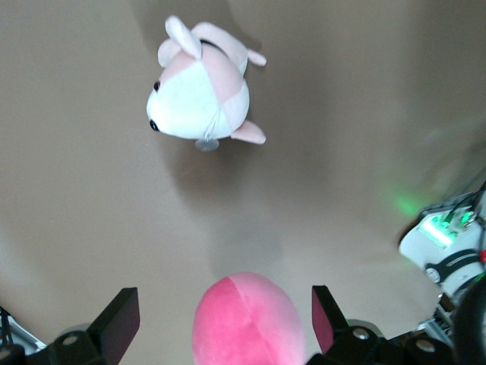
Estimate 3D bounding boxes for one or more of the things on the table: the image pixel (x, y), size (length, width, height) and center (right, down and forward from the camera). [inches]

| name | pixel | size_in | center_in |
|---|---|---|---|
| pink plush toy | [201, 93] | [5.5, 4.3, 6.6] | [-1.5, -4.9, 14.2] |

